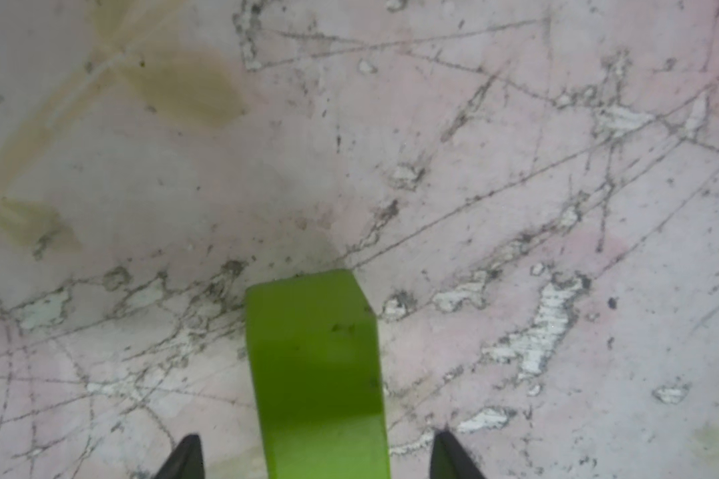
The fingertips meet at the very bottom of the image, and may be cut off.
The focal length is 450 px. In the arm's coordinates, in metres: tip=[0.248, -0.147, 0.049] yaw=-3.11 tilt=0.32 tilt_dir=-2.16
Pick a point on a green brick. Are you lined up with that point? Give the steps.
Green brick: at (311, 321)
Spot straight below the gripper: (312, 432)
Gap right in the picture ~ 0.000 m
Gap up in the picture ~ 0.024 m
Picture right, in the arm's axes = (cos(yaw), sin(yaw)) = (cos(-3.11), sin(-3.11)) = (-1.000, -0.032)
Picture up, in the arm's axes = (-sin(yaw), cos(yaw)) = (0.032, -1.000)
Move = gap right * picture right + gap up * picture up = 0.000 * (-1.000, -0.032) + 0.024 * (0.032, -1.000) = (0.001, -0.024) m
New position = tip + move = (0.248, -0.147) + (0.001, -0.024) = (0.249, -0.171) m
Length of the move = sqrt(0.001**2 + (-0.024)**2) = 0.024 m
Lined up (within 0.02 m)? 0.024 >= 0.02, so no
